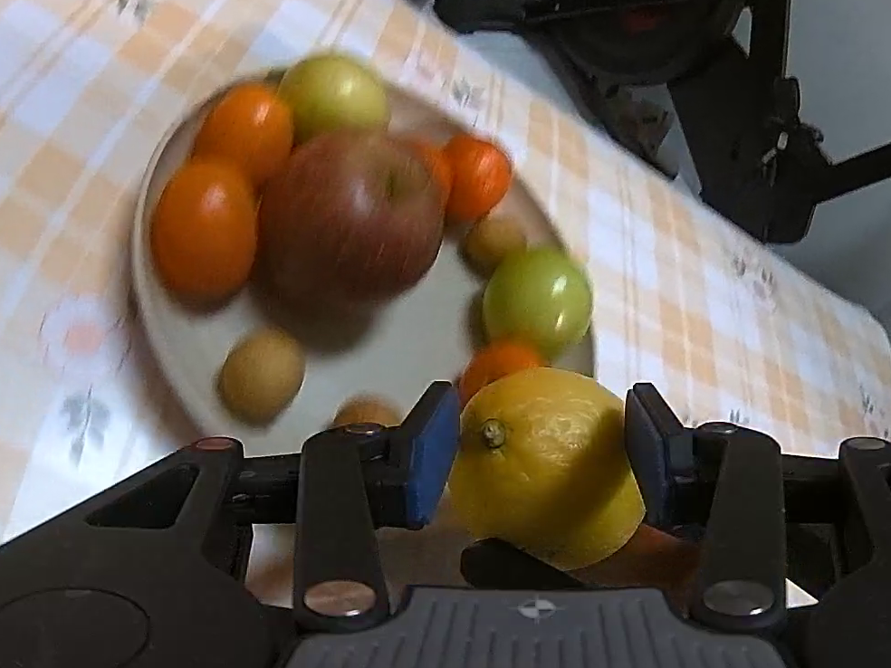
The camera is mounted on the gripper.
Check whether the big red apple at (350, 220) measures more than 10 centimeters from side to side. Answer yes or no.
no

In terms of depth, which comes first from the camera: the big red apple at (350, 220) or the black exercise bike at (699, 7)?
The big red apple is nearer.

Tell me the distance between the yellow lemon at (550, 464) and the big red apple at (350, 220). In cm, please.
Roughly 10.2 centimeters in a straight line.

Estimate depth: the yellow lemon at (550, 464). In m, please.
About 0.147 meters from the camera.

